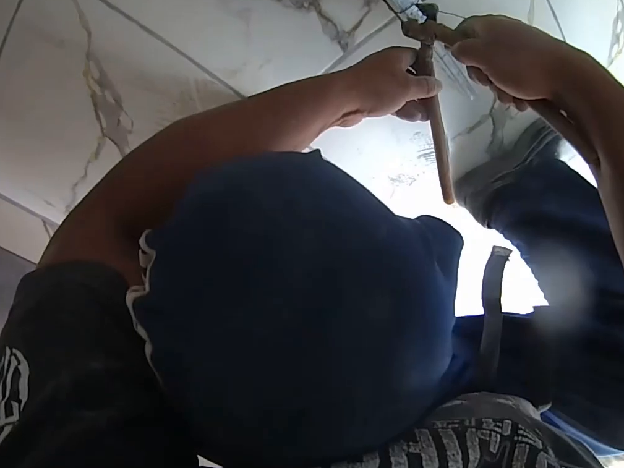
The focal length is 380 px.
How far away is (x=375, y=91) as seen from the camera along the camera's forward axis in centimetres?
34.0

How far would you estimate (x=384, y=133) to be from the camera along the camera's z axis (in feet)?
1.80

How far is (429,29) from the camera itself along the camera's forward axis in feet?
1.10

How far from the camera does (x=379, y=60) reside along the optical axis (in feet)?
1.13

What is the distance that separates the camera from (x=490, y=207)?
22.56 inches

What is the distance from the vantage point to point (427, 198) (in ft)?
2.10

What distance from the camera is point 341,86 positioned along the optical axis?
0.33 meters

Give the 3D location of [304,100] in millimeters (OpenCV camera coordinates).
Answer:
(-9, -111, 305)

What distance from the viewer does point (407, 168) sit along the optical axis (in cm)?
60.0

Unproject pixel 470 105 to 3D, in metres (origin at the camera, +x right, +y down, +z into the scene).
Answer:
(0.228, -0.195, 0.510)

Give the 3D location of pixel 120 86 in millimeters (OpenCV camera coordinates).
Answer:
(-254, -191, 426)

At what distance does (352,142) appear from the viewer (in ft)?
1.84
